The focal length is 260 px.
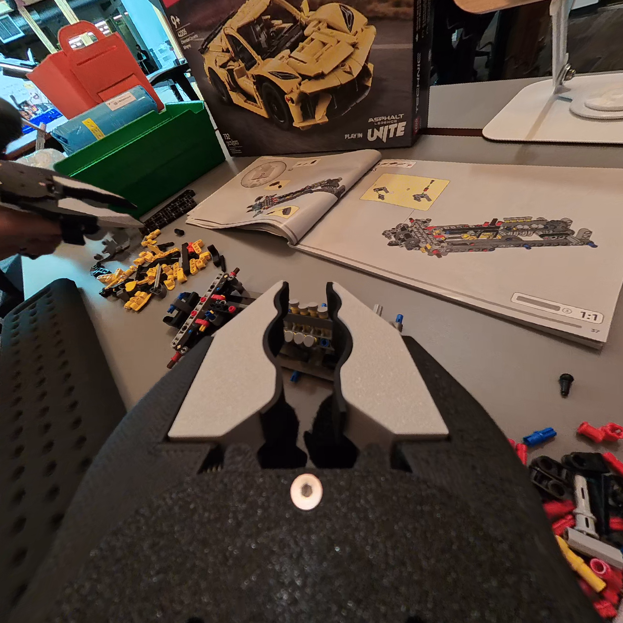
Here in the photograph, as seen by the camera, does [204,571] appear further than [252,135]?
No

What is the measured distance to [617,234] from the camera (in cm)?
19.5

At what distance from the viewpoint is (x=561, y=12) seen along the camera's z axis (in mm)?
252

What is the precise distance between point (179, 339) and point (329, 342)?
136 mm

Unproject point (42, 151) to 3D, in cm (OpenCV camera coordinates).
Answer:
(-55.9, -33.3, 54.4)

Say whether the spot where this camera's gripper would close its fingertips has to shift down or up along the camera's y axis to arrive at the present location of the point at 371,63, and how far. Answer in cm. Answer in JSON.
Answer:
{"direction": "up", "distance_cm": 28.7}

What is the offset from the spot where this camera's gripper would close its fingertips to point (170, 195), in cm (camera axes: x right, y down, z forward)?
(-28.1, -21.8, 37.2)

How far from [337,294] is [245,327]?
0.147ft

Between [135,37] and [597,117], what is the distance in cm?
746.8

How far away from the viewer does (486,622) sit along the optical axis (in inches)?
1.43

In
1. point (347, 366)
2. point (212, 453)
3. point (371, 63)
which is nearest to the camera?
point (212, 453)

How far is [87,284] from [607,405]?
22.50 inches

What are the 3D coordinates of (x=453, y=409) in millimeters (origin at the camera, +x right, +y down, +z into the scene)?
(38, 26, 69)

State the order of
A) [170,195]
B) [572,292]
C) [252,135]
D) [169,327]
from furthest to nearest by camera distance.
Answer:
[170,195]
[252,135]
[169,327]
[572,292]

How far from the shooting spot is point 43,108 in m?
3.200

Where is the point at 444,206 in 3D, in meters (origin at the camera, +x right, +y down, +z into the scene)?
(0.137, -0.108, 0.270)

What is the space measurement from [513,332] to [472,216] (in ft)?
0.422

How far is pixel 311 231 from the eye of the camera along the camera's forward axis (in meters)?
0.308

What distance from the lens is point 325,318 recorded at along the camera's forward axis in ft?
0.629

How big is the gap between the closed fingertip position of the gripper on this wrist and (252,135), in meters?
0.471

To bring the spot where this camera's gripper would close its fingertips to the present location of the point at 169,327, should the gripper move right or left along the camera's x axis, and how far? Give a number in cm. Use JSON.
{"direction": "left", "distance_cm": 15.3}

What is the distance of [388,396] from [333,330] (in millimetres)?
41

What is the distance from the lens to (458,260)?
8.81 inches

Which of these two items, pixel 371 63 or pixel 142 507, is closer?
pixel 142 507

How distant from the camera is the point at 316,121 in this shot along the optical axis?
40.5 cm

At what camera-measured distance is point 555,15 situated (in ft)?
0.833
